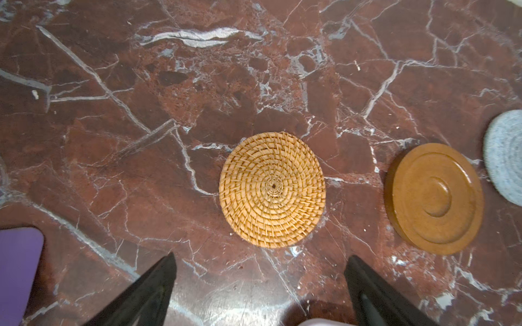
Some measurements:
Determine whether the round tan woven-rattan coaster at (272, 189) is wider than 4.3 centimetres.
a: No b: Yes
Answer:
b
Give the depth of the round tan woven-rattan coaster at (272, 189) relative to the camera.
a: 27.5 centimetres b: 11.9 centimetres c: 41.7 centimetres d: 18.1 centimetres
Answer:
d
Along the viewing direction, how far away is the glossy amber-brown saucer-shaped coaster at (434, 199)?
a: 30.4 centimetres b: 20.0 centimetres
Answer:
b
